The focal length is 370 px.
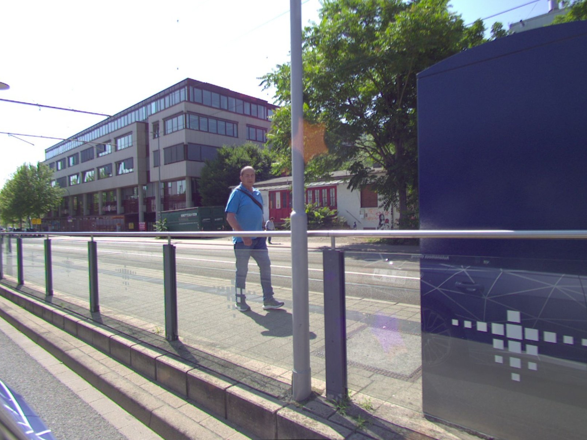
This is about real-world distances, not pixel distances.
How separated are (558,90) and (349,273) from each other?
22.6 ft

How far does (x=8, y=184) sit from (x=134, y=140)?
3403cm

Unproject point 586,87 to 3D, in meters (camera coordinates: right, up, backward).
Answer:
(1.23, 0.54, -1.50)

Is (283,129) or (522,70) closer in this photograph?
(522,70)

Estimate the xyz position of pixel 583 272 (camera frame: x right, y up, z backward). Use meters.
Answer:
(6.00, -1.05, -7.38)

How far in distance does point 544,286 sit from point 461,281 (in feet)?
4.21

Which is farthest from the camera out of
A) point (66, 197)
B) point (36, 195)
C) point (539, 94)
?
point (66, 197)

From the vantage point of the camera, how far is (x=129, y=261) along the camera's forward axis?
13.2 meters

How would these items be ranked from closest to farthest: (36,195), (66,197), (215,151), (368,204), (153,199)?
1. (368,204)
2. (215,151)
3. (153,199)
4. (36,195)
5. (66,197)

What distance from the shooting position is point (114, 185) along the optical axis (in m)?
56.0

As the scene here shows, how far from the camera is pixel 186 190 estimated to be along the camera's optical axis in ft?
139

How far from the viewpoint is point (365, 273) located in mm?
8268

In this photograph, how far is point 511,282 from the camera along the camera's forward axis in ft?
20.7

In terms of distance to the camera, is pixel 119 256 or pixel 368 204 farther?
pixel 368 204

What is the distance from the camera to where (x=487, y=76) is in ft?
5.77

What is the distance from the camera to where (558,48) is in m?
1.57

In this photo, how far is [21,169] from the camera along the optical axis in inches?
2403

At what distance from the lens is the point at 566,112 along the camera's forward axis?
5.08 feet

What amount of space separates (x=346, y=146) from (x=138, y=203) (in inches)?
1609

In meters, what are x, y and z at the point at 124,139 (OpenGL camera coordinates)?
(-24.38, 11.30, -53.65)

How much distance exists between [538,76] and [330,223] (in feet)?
4.06

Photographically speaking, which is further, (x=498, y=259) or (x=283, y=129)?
(x=498, y=259)

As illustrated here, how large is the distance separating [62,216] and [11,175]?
13300 mm
